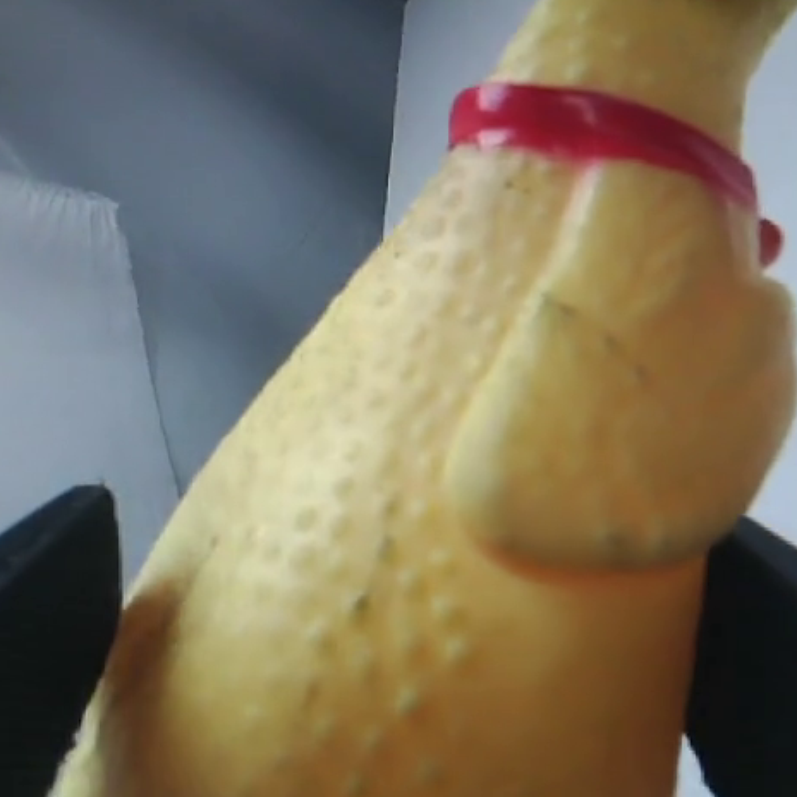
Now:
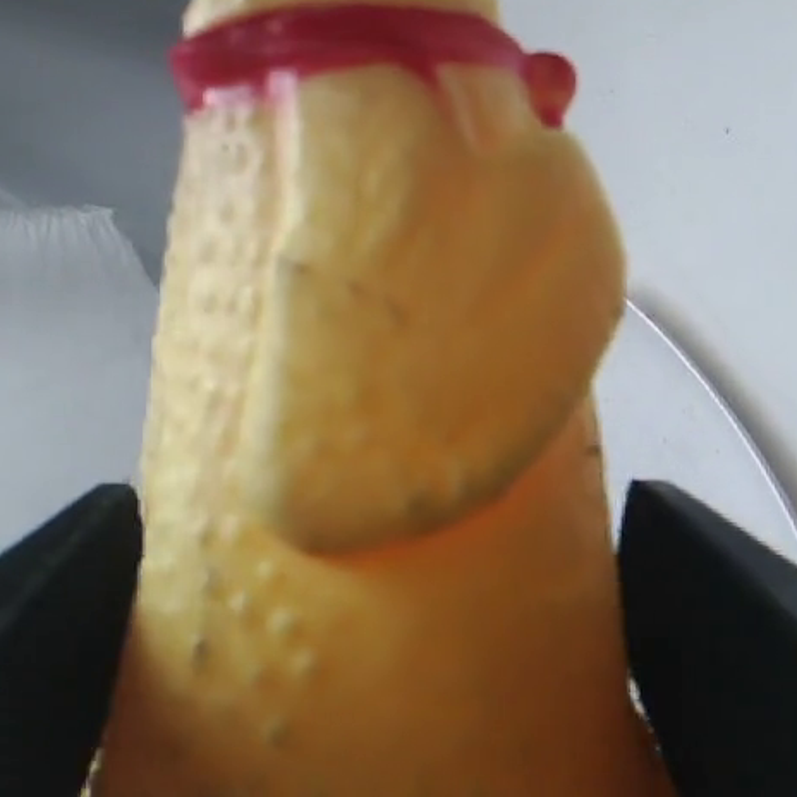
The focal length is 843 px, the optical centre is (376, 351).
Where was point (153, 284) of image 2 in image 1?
[137, 291]
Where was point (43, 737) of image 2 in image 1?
on the gripper
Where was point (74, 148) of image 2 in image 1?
[99, 135]
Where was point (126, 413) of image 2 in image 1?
[70, 406]
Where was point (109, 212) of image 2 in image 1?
[114, 206]
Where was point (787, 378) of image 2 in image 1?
hidden
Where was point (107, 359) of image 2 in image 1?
[68, 348]
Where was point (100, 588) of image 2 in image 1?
on the gripper
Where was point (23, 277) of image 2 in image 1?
[10, 244]
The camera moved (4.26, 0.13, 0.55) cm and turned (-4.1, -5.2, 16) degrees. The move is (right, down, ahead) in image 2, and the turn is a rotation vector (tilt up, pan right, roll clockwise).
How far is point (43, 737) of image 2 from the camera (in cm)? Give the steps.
Same point in image 1: it moves with the camera, so can't triangulate
Depth ≈ 8.7 cm
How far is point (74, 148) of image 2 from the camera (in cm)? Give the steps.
Same point in image 1: (99, 135)
Lens distortion: small
Without the rotation = (99, 135) rotated by (4.1, 5.2, -16) degrees = (121, 151)
Shift in x = 121 - 74 = 47 px
Pixels from centre = 121 - 376 = -255 px
Depth = (focal length * move right - pixels from centre * move ahead) / shift = (843 * 4.26 - (-255) * 0.55) / 47 = (3591.18 - (-140.25)) / 47 = 3731.43 / 47 = 79.4 cm
